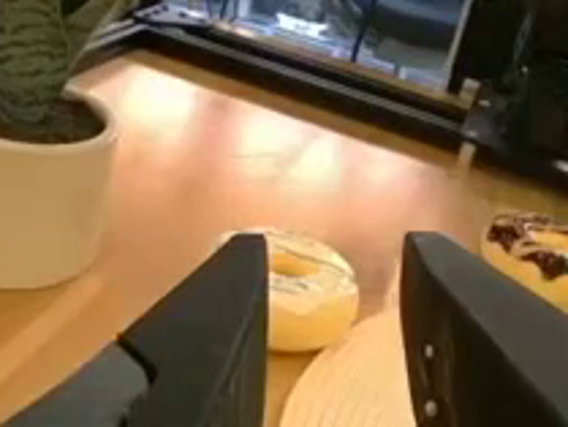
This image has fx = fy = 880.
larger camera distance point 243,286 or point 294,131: point 294,131
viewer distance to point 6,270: 40.7 centimeters
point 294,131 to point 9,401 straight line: 40.5 centimeters
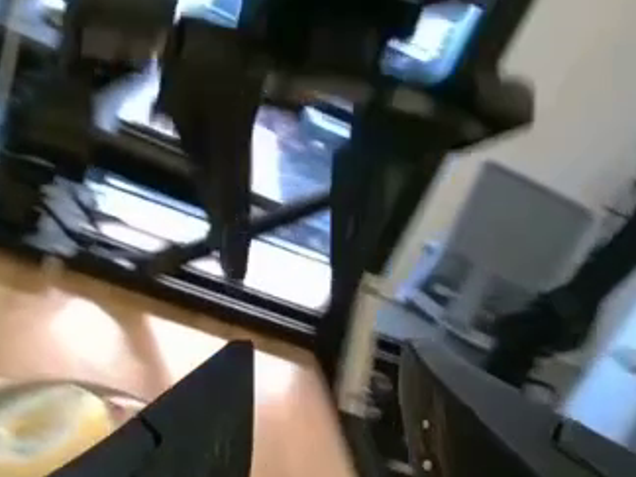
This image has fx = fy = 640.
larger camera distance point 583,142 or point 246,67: point 583,142
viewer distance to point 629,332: 271.4 centimeters
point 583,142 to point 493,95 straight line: 270.6 centimeters
